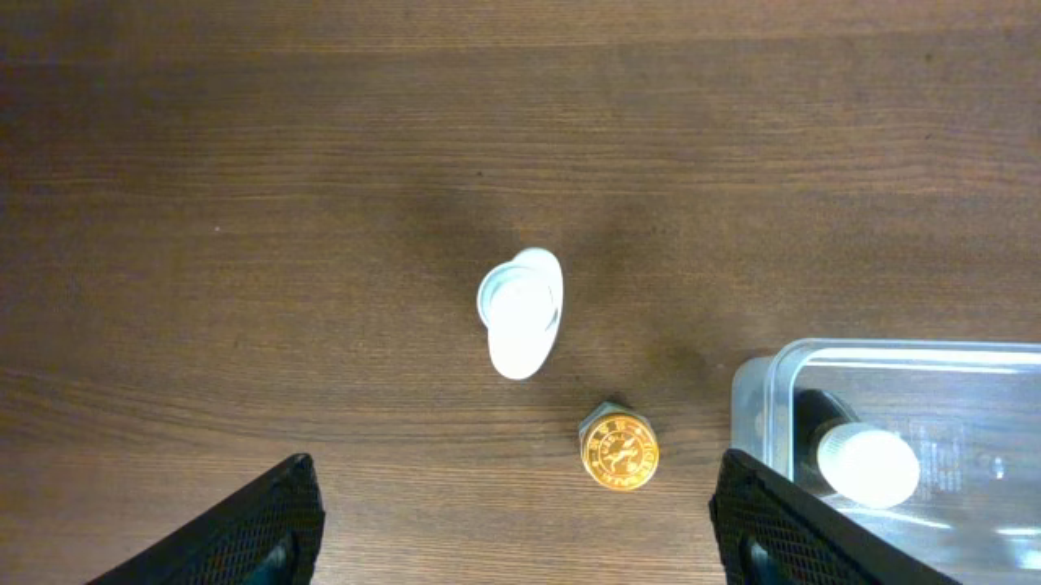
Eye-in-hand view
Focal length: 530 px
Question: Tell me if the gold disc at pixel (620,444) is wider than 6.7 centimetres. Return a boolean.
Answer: False

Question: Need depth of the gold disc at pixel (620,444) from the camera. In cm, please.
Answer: 27.4

